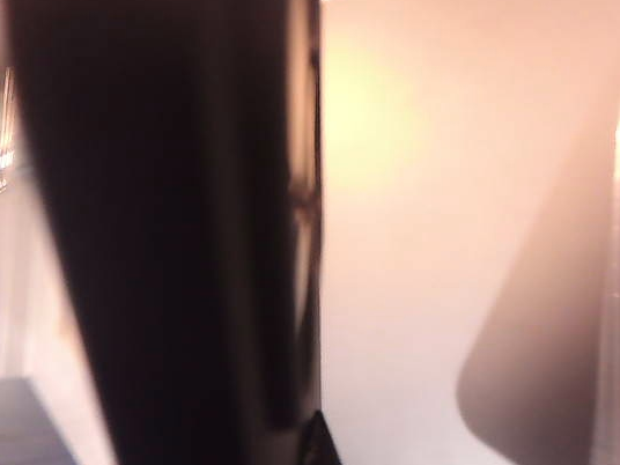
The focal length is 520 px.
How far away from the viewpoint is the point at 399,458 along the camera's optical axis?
202 millimetres

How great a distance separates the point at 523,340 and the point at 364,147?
110 millimetres

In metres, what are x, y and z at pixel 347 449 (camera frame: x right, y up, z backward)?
(0.016, -0.095, -0.230)

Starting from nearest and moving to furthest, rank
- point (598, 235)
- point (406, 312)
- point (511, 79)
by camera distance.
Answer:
1. point (598, 235)
2. point (511, 79)
3. point (406, 312)

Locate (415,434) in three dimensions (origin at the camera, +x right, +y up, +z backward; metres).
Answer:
(0.040, -0.075, -0.196)

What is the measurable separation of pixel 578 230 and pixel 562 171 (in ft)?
0.060

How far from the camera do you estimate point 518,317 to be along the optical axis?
16.1 cm

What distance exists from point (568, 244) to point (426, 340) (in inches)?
2.58

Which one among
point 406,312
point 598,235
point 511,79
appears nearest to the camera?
point 598,235

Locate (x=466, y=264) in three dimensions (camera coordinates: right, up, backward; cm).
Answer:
(5.4, -1.1, -18.0)

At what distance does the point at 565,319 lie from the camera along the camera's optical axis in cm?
14.9

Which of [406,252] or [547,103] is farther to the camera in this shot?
[406,252]

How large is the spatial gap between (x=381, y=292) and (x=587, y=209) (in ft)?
0.301

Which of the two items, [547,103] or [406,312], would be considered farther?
[406,312]

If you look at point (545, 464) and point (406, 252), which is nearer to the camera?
point (545, 464)

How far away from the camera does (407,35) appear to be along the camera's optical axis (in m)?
0.214

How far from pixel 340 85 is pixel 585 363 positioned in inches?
6.48

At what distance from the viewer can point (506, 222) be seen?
16.7cm

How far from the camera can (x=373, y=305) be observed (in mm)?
220

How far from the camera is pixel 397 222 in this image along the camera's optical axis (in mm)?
211

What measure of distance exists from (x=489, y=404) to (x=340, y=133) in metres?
0.137

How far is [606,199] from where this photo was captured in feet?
0.461

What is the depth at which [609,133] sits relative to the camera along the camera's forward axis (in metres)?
0.141
